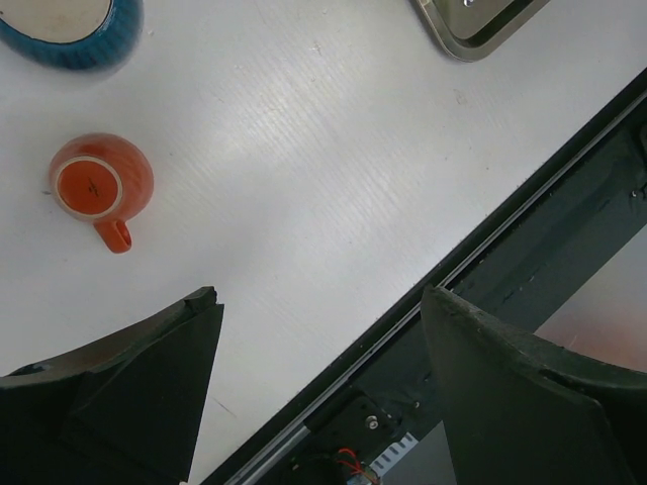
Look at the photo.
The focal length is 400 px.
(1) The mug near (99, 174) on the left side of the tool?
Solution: yes
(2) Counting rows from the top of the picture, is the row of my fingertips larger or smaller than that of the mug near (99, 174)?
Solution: larger
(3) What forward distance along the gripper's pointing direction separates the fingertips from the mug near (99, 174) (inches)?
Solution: 4.1 in
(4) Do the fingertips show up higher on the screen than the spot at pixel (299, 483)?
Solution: yes
